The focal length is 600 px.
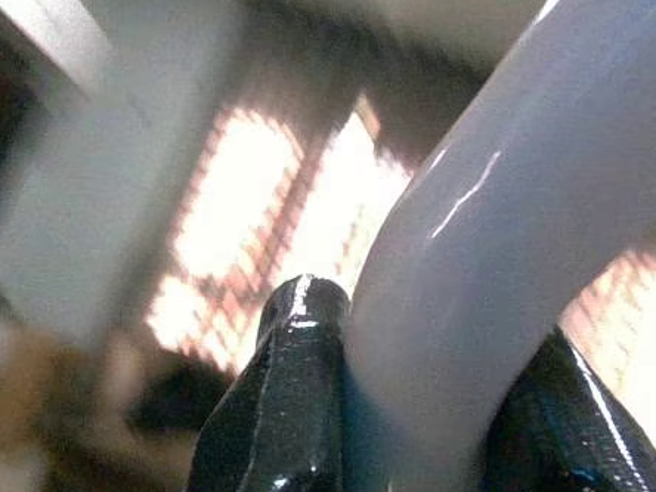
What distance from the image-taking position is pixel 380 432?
70 mm

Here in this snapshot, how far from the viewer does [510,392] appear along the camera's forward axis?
0.215ft

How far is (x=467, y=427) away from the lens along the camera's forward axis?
67 mm

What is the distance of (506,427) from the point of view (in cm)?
6.6

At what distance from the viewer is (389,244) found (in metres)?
0.071

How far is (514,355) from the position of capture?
0.064 metres

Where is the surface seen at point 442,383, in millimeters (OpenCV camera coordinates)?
(13, 15, 65)

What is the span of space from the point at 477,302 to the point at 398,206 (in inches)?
0.69

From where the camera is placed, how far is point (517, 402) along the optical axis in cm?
6.4

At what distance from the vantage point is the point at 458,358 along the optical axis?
6.4cm

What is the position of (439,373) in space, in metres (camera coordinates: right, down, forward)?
(0.012, 0.014, 0.065)

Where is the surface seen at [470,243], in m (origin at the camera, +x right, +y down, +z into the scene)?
(0.015, 0.000, 0.062)

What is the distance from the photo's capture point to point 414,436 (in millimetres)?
69
